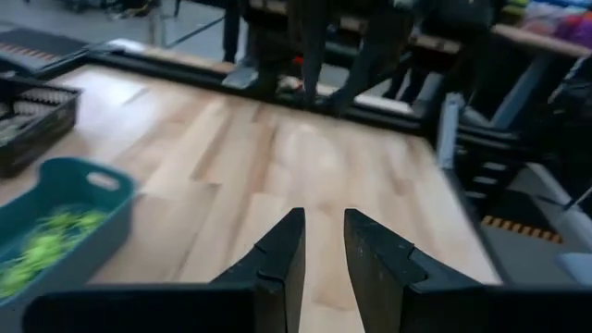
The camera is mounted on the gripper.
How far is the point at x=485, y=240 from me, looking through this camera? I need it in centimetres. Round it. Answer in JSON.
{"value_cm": 41}
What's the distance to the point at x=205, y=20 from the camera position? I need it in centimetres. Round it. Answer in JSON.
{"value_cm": 398}
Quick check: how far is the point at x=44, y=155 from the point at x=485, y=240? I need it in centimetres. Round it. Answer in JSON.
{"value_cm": 59}
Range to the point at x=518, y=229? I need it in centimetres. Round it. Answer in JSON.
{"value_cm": 186}
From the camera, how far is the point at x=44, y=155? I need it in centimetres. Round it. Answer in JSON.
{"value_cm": 37}
